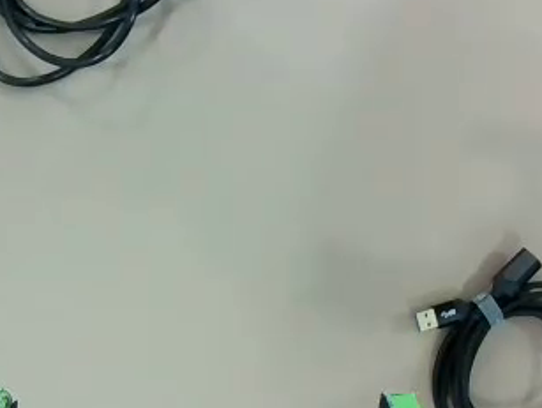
Between the spot at pixel <34, 168> and the spot at pixel <158, 37>, what's the distance, in inches?

4.5in

What's the depth of the spot at pixel <22, 6> in this frame, in inches?

15.1in

Let me know the depth of the spot at pixel <279, 98>. (in inches)

15.7in

The spot at pixel <387, 223> is how far from the camera, in inches?

15.7in

how far away is the spot at pixel <523, 302> from the spot at pixel <22, 278>
(in inches)

12.6in

What's the z-distance of the spot at pixel <34, 168> from the camera, in inches?

15.1in

What's the depth to the spot at pixel <22, 278>, in inches?

14.8in

